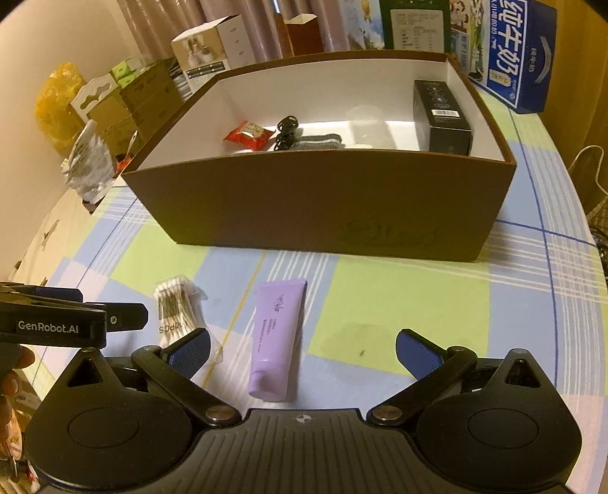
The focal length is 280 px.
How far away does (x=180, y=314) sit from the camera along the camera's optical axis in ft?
0.794

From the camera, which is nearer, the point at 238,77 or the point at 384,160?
the point at 384,160

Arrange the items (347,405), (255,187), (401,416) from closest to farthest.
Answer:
(401,416)
(347,405)
(255,187)

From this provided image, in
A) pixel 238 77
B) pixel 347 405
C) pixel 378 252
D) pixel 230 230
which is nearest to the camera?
pixel 347 405

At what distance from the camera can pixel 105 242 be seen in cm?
37.1

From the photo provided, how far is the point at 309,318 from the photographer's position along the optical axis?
24.0cm

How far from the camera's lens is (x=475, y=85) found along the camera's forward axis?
411 millimetres

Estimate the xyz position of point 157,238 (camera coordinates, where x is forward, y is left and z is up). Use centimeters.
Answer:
(34.4, 19.7, 3.4)

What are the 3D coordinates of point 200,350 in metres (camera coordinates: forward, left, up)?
(0.114, 0.045, -0.038)

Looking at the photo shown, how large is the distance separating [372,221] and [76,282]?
430mm

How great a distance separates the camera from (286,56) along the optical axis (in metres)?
0.494

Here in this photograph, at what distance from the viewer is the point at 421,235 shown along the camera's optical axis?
21.9 centimetres

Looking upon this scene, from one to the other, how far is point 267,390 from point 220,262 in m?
0.157

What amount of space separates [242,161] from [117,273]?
26.0 centimetres

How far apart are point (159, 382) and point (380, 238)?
8.16 inches

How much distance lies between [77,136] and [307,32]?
137.6 cm

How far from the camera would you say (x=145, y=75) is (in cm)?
93.2

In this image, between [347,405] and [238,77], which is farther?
[238,77]

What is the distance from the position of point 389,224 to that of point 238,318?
0.156 meters

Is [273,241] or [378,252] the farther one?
[273,241]

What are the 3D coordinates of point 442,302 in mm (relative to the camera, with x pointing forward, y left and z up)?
(221, -118, -33)

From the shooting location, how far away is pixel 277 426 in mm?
53

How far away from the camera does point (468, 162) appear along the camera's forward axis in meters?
0.149
